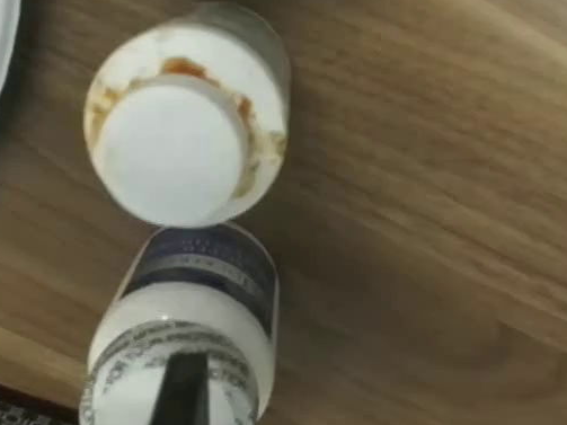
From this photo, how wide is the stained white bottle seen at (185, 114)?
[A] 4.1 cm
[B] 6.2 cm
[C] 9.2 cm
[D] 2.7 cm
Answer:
[A] 4.1 cm
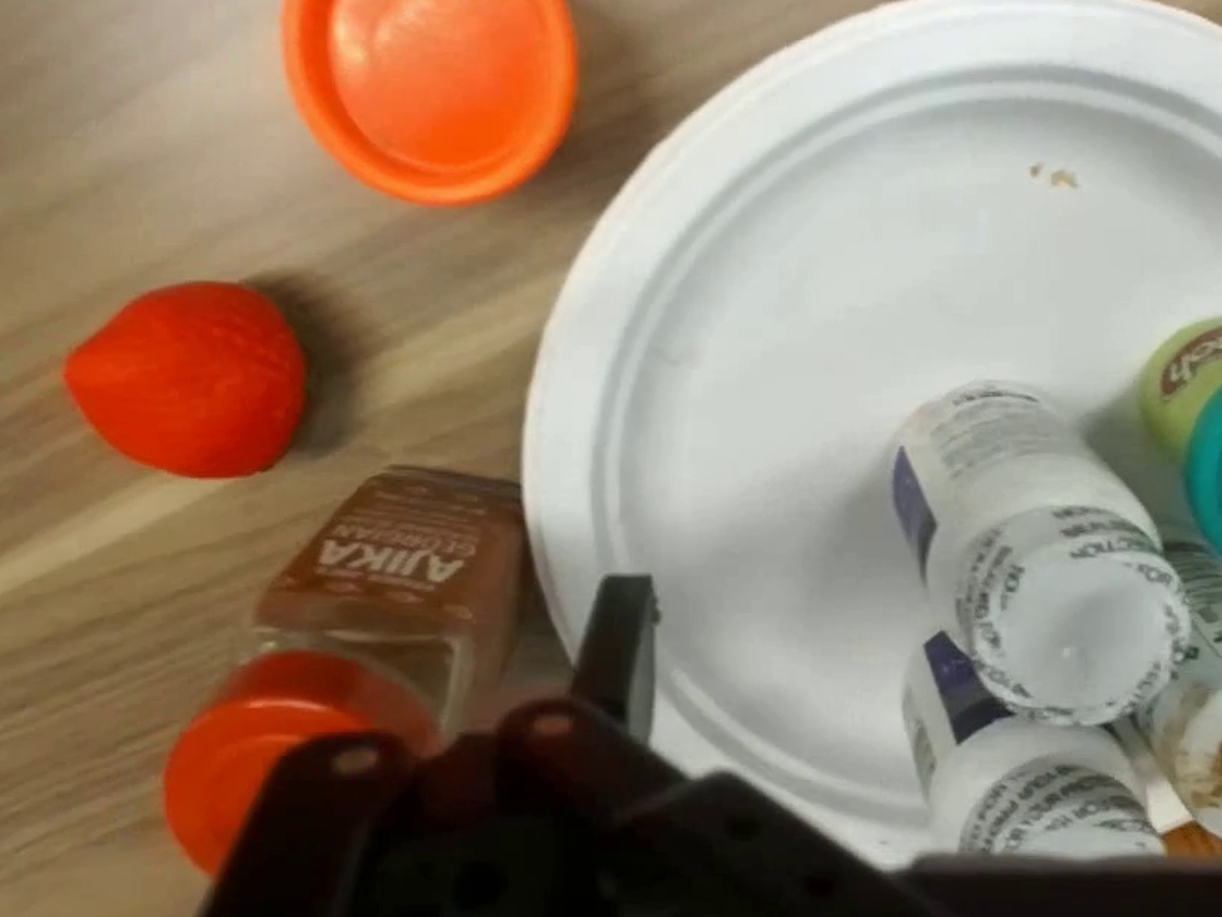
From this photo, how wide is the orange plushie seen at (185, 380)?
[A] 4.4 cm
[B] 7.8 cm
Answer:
[A] 4.4 cm
